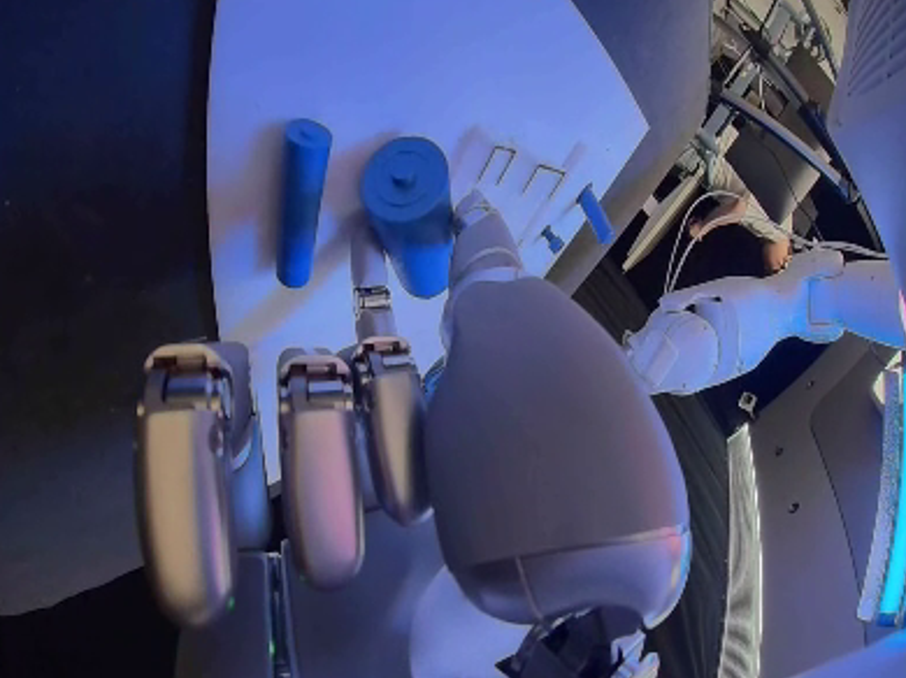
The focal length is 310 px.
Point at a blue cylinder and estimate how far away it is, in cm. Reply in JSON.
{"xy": [307, 145], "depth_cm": 7.6}
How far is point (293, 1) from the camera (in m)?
0.058
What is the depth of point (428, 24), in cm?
8.4
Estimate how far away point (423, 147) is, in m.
0.109
